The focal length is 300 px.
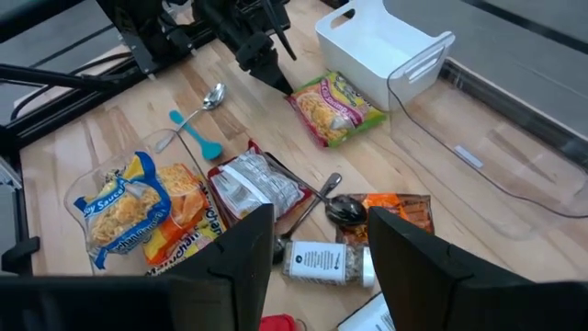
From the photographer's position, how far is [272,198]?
40.3 centimetres

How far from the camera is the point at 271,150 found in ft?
1.629

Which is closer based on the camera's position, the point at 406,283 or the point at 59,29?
the point at 406,283

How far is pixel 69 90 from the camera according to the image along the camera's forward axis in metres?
0.644

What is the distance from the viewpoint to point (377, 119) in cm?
46.7

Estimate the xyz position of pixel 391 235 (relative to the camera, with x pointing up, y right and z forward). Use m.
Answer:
(-0.019, 0.027, 0.083)

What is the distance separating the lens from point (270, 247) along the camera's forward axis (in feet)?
0.325

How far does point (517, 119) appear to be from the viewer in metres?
0.435

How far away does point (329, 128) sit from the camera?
455 mm

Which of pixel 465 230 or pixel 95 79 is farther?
pixel 95 79

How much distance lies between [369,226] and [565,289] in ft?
0.217

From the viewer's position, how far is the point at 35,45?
235.8 centimetres

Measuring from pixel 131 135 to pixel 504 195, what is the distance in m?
0.629

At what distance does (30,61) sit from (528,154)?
3209 millimetres

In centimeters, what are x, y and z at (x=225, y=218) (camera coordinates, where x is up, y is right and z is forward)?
(-7.0, -9.5, 41.1)

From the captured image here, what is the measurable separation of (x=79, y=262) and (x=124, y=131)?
0.830 ft

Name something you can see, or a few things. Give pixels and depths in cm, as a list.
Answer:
- barcode label [316, 262]: 34.9 cm
- metal ladle [342, 211]: 39.6 cm

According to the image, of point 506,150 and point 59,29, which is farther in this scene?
point 59,29
